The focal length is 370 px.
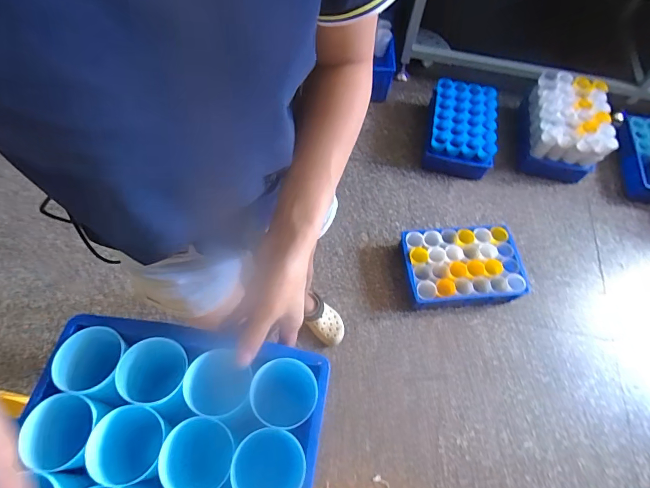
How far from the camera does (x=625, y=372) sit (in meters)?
1.17

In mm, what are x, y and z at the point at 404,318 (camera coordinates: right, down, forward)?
(267, 250, 1254)

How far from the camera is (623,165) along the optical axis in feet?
4.85

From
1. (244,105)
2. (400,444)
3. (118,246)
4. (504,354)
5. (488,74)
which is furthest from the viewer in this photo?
(488,74)

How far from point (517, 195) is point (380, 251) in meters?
0.61

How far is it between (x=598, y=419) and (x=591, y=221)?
2.314 ft

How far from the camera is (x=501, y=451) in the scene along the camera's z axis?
1.08 meters

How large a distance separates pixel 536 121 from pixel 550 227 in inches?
16.32

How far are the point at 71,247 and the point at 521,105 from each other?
1820 millimetres

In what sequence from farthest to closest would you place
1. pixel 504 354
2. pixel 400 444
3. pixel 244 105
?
pixel 504 354 > pixel 400 444 > pixel 244 105

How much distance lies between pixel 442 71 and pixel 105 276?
166.5 cm

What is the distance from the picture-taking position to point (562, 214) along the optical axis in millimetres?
1424

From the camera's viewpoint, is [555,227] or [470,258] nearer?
[470,258]

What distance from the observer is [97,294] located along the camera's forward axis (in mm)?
1253

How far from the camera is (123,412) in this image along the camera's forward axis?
34.5 cm

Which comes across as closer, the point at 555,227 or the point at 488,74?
the point at 555,227

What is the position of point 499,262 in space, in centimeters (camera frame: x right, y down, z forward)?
(57.3, 6.1, 123.3)

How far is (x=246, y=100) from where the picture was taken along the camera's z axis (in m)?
0.24

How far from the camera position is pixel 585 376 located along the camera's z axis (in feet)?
3.81

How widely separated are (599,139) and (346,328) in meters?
1.10

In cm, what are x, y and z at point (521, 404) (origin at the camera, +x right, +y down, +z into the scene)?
(60.1, 48.8, 114.2)

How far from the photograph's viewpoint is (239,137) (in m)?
0.27
